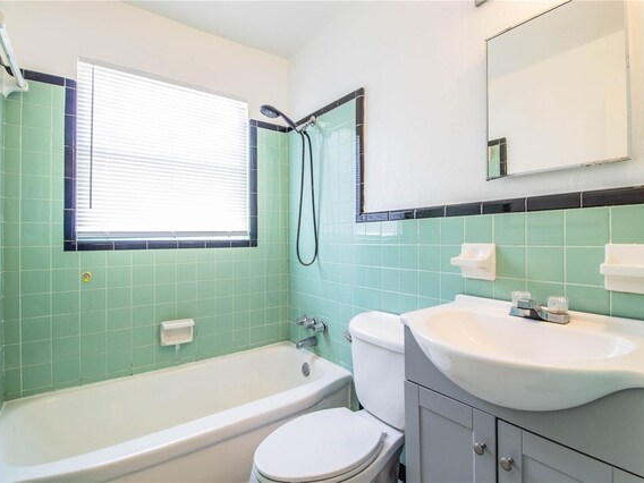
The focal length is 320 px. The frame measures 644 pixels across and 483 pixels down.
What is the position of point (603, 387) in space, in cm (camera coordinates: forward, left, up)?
(60, -55, -28)

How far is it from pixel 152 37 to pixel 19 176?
3.50 ft

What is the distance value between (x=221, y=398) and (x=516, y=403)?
182 cm

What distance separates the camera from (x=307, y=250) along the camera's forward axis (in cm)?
219

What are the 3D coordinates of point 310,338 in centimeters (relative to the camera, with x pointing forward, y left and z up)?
(204, 7, -62)

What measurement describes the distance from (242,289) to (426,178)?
56.4 inches

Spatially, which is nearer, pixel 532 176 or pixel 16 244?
pixel 532 176

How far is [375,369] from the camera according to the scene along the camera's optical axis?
1.30 m

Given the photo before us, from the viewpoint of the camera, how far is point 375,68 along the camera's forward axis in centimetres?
167

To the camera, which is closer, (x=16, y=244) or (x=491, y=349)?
(x=491, y=349)

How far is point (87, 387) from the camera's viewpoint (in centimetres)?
174

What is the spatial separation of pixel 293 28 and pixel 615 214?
6.63 ft

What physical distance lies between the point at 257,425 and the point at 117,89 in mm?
1951

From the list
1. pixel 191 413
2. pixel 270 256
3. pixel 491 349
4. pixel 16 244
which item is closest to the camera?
pixel 491 349

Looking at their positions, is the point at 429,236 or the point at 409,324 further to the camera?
the point at 429,236

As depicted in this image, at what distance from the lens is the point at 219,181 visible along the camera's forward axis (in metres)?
2.18

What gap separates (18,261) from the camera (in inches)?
62.8

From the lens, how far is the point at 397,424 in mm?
1256

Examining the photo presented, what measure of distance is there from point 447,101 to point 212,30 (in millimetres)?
1635

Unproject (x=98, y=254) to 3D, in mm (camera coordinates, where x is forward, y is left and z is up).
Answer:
(1781, 1214, -71)

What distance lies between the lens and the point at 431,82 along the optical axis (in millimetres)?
1396

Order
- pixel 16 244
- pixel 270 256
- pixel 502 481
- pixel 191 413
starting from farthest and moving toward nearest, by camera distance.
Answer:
pixel 270 256, pixel 191 413, pixel 16 244, pixel 502 481

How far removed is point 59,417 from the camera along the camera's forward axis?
161 centimetres
